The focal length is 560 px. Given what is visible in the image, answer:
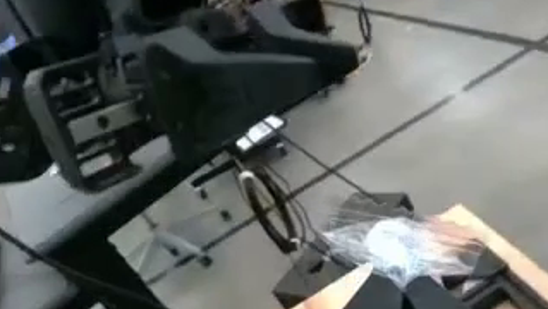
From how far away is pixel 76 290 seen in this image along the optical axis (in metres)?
0.920

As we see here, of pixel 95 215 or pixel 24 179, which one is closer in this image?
pixel 24 179

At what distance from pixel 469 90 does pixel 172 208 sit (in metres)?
1.882

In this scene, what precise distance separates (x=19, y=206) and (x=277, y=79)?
1062 mm

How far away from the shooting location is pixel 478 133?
8.217 ft

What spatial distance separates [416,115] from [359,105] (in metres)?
0.565

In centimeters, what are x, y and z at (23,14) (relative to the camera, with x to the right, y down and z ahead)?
(-13.7, -7.7, 33.4)

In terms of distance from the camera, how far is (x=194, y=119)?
272 millimetres

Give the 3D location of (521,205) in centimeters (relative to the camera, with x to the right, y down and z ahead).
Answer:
(90.8, 18.3, 194.1)

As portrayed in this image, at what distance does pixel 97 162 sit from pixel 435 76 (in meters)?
3.213

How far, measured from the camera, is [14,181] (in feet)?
1.209

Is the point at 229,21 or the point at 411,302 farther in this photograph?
the point at 229,21

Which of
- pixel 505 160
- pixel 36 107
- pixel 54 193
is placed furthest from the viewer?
pixel 505 160

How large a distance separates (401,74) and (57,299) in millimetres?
2991

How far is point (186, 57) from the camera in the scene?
260 millimetres

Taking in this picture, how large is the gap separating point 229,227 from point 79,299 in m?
1.993

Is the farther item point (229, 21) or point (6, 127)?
point (6, 127)

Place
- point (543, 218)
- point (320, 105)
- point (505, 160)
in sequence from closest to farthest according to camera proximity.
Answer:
1. point (543, 218)
2. point (505, 160)
3. point (320, 105)

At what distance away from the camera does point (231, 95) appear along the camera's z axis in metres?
0.260

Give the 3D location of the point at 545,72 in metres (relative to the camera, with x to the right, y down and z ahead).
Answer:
(1.343, -0.407, 2.641)

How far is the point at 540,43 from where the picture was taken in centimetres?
292.2

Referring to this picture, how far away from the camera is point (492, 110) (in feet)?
8.539

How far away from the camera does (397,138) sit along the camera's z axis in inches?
112.52
